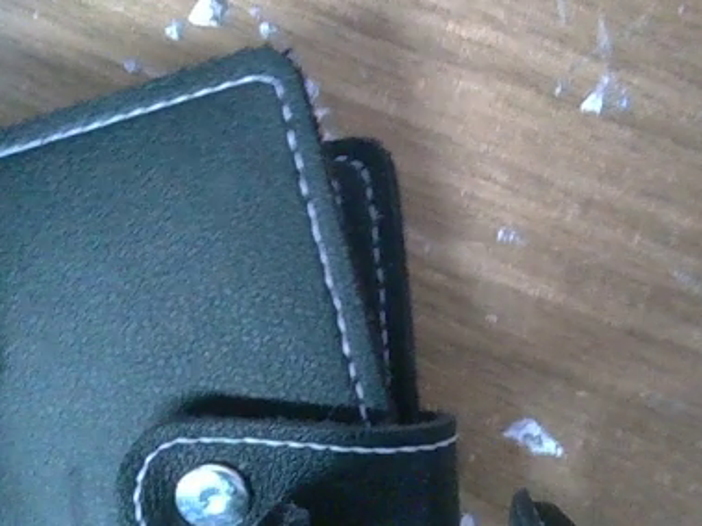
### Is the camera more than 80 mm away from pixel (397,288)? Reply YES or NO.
YES

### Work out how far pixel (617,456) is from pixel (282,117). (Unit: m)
0.065 m

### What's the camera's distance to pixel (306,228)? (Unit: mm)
91 mm

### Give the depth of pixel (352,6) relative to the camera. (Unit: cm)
10.6 cm

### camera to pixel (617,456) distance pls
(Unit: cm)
10.0 cm

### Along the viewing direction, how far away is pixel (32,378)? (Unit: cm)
10.1 cm

